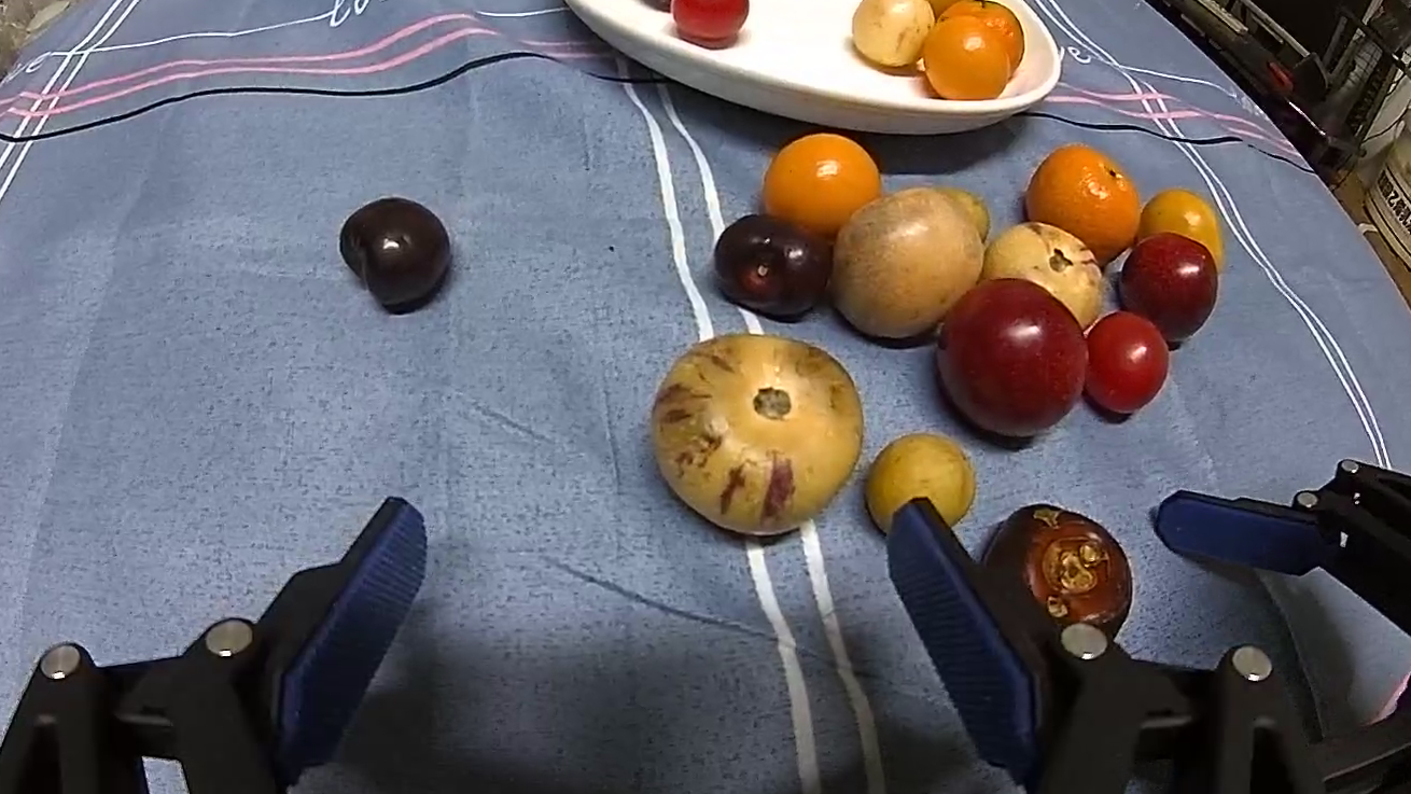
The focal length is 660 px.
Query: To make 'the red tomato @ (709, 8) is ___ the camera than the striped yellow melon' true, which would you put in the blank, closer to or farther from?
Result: farther from
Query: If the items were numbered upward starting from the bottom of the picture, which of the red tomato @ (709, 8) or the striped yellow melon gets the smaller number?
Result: the striped yellow melon
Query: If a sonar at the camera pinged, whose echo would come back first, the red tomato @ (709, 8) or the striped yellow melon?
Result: the striped yellow melon
